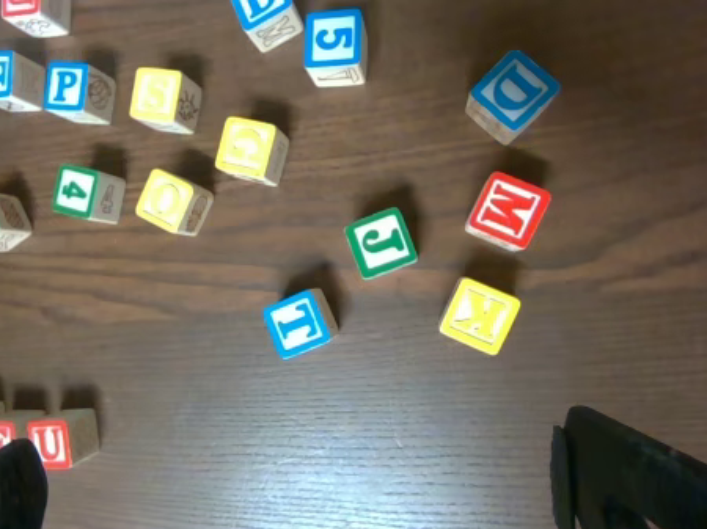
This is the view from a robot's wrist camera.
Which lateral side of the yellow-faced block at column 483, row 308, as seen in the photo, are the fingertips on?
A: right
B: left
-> B
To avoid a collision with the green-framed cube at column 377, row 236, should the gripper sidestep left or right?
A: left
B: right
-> A
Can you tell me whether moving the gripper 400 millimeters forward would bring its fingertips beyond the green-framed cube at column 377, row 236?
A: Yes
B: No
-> A
